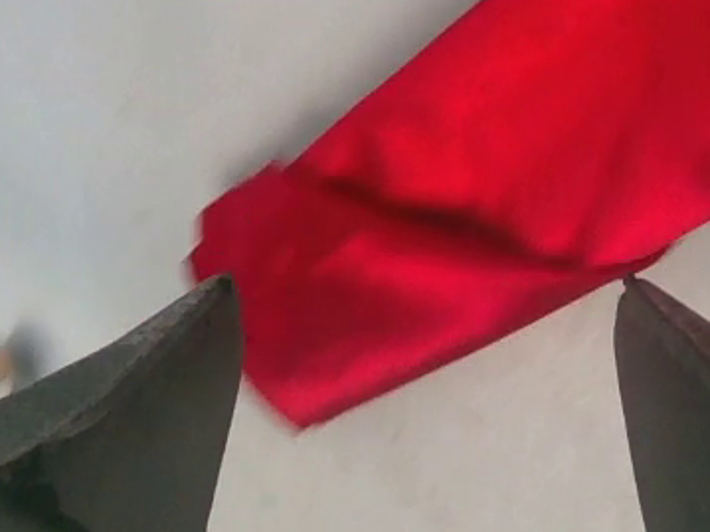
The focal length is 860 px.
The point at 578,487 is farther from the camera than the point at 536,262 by 4 cm.
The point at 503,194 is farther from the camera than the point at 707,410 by 13 cm.
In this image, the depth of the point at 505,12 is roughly 21 cm.
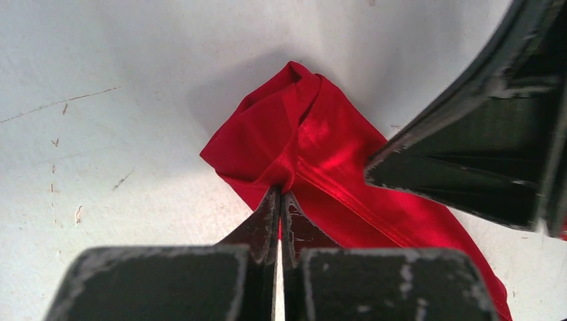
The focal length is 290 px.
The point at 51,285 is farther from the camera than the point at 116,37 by 3 cm.
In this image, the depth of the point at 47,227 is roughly 17 cm.
